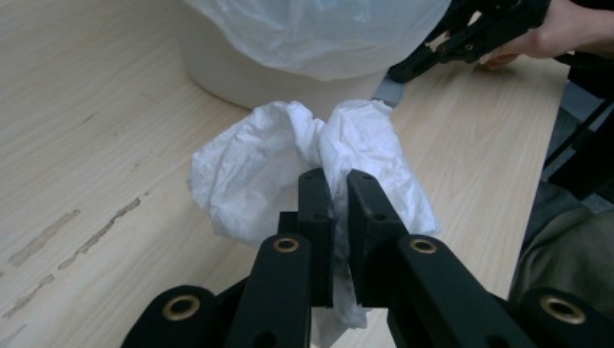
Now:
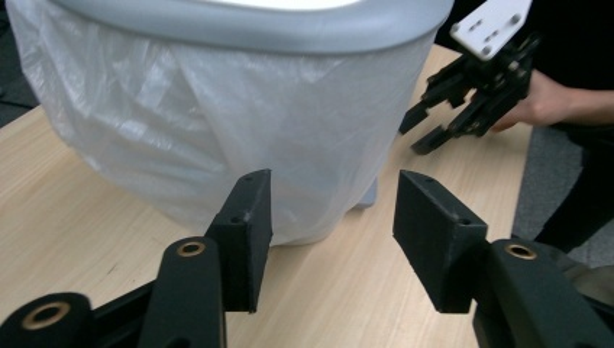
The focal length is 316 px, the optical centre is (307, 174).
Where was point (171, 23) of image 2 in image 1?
out of view
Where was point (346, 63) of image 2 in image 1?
out of view
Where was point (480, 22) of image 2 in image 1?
out of view
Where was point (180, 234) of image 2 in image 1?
[176, 95]
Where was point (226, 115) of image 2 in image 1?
out of view
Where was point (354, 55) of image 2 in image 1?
out of view
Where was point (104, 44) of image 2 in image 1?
out of view
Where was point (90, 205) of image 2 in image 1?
[65, 47]
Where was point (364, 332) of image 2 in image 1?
hidden
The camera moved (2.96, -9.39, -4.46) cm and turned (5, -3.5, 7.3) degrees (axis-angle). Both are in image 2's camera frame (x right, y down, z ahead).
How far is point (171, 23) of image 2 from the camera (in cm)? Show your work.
In image 1: out of view, so can't triangulate
Depth by eye: about 12.7 cm
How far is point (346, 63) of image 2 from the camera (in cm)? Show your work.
In image 1: out of view, so can't triangulate
Depth by eye: about 13.4 cm
